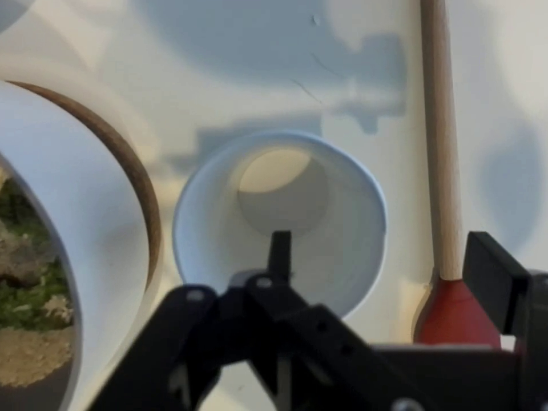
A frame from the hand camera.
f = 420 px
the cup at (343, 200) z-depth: 0.27 m
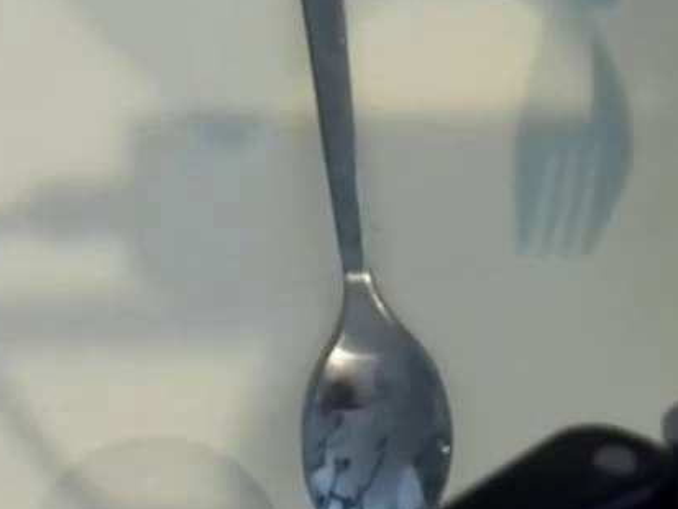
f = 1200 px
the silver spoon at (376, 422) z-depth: 0.32 m
